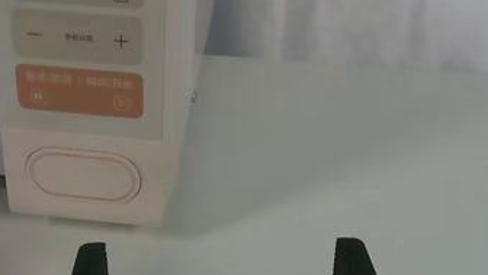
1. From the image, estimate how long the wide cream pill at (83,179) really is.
Roughly 5.8 cm at its longest.
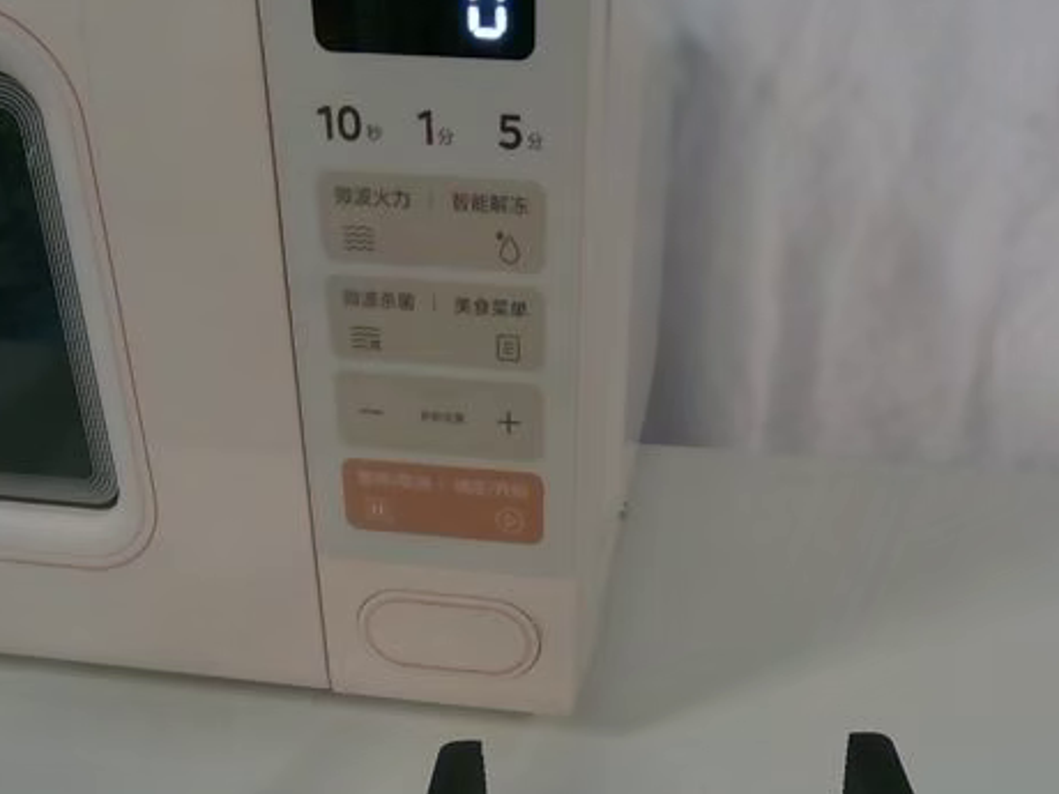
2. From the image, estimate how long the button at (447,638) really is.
Roughly 5.6 cm at its longest.
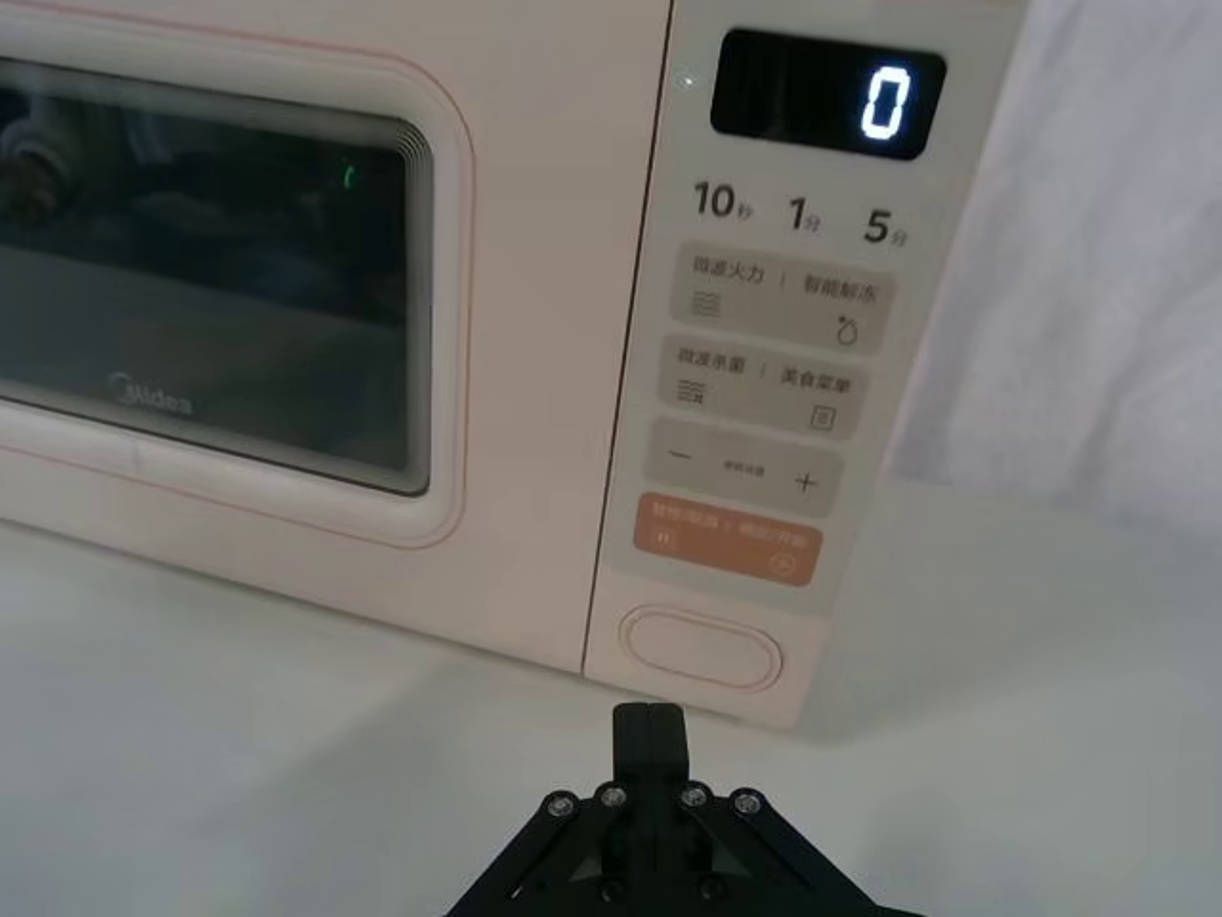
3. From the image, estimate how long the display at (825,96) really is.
Roughly 5.2 cm at its longest.
